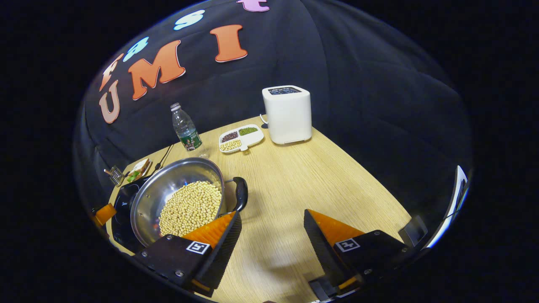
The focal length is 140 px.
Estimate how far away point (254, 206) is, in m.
0.237
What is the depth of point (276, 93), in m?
0.365
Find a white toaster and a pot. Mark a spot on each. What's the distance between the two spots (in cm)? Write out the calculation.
White toaster: at (287, 113), depth ~ 33.0 cm
Pot: at (168, 181), depth ~ 27.8 cm
Difference across the image ~ 37.3 cm
Depth difference = 33.0 - 27.8 = 5.2 cm
Straight-line distance = sqrt(difference across the image**2 + depth difference**2) = sqrt(37.3**2 + 5.2**2) = 37.7 cm
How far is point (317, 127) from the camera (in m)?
0.868
